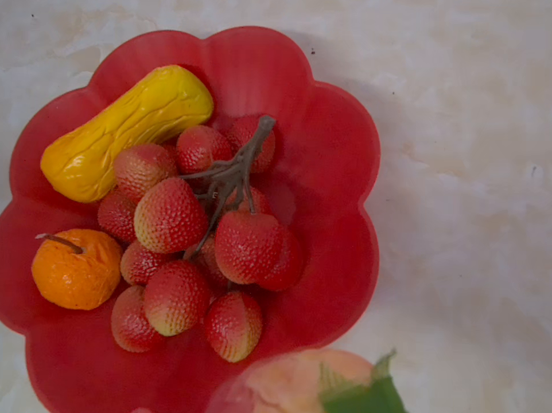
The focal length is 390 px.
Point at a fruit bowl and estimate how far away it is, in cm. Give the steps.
Pixel: (97, 383)
Opposite edges: (24, 335), (357, 101)
Span in the image = √((357 − 24)² + (335 − 101)²) = 407 px
Physical span ≈ 23.9 cm
Distance from the camera = focal length × physical span ÷ span in the image = 390 × 23.9 ÷ 407 = 22.9 cm
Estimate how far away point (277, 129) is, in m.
0.280
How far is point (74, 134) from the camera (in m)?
0.249
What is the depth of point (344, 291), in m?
0.219
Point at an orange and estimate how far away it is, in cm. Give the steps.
Pixel: (74, 276)
Opposite edges: (74, 308), (78, 228)
Span in the image = √((78 − 74)² + (308 − 228)²) = 80 px
Physical span ≈ 4.7 cm
Distance from the camera = focal length × physical span ÷ span in the image = 390 × 4.7 ÷ 80 = 22.9 cm
